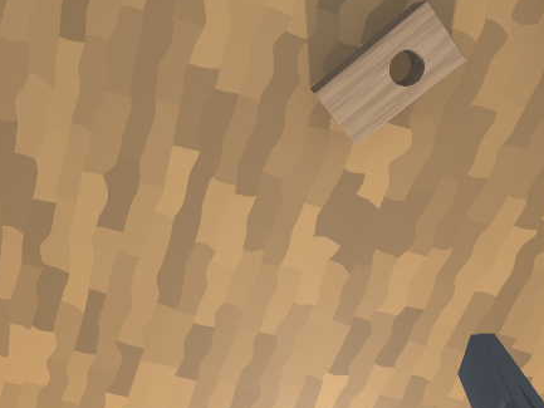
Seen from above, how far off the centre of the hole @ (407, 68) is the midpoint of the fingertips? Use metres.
0.097
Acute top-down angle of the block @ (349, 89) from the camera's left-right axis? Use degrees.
40
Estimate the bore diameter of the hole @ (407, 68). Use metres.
0.019
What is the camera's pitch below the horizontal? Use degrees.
69
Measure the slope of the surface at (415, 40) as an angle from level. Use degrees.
0
